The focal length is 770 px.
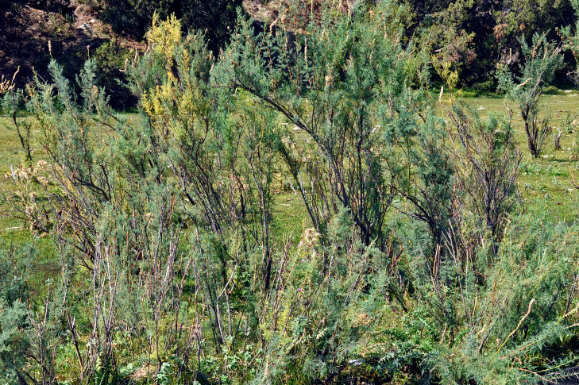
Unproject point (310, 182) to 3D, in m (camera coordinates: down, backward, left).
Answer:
(-0.12, -9.48, -0.26)

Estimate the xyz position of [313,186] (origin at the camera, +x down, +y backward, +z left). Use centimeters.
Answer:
(-8, -947, -30)

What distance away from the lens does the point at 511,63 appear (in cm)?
4160

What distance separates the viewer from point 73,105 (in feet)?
35.4

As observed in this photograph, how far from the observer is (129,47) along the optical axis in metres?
35.2

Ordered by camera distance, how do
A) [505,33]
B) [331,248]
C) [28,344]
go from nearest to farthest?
[28,344]
[331,248]
[505,33]

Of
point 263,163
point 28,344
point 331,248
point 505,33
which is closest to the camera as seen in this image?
point 28,344

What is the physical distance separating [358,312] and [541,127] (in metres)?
14.7

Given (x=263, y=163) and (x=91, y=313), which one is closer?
(x=91, y=313)

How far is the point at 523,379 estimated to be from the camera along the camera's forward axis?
274 inches

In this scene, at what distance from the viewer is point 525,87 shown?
2090cm

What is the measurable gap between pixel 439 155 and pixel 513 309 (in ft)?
7.07

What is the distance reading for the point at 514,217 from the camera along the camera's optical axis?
8.47 m

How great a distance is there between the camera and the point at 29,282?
395 inches

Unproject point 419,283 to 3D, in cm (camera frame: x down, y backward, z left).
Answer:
(100, -837, -143)

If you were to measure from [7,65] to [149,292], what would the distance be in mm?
27908

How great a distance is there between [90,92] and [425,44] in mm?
4825

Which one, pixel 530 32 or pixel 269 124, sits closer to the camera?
pixel 269 124

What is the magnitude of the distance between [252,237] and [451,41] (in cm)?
3167

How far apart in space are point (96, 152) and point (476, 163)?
16.2ft

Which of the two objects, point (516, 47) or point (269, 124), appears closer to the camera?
point (269, 124)

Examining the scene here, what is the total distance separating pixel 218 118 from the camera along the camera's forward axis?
9422 millimetres

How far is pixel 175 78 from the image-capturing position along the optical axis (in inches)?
412
